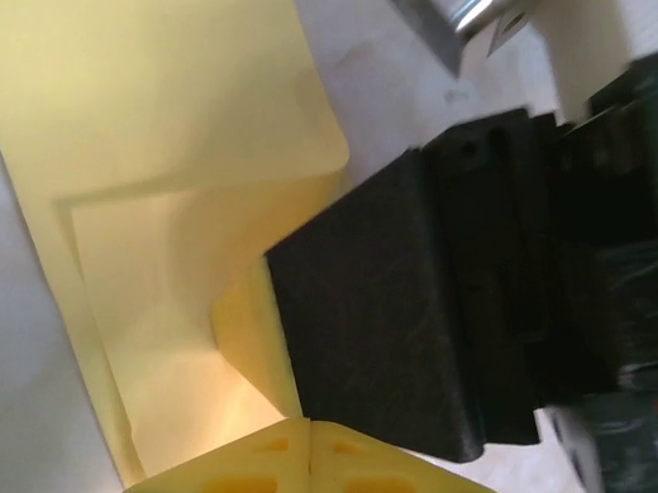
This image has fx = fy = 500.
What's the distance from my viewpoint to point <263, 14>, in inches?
6.1

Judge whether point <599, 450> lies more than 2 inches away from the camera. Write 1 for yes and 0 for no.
1

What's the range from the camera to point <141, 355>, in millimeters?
121

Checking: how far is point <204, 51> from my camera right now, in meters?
0.141

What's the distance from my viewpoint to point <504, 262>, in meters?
0.088

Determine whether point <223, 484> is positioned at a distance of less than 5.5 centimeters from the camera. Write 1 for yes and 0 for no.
0

